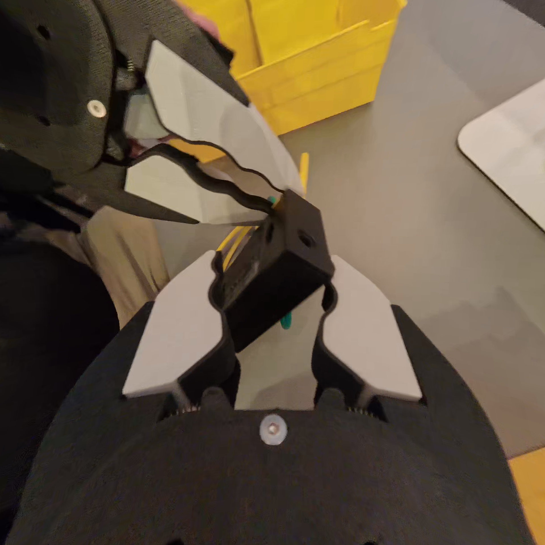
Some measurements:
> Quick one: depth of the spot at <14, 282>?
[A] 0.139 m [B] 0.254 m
[B]
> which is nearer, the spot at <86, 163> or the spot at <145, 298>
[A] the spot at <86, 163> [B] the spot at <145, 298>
[A]
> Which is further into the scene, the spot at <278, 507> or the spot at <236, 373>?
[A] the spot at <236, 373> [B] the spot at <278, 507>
[A]
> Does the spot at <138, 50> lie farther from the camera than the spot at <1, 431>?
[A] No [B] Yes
[A]
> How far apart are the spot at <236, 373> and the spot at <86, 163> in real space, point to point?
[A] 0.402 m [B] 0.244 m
[B]
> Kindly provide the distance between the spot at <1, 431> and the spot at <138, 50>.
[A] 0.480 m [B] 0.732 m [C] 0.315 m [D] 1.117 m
[C]
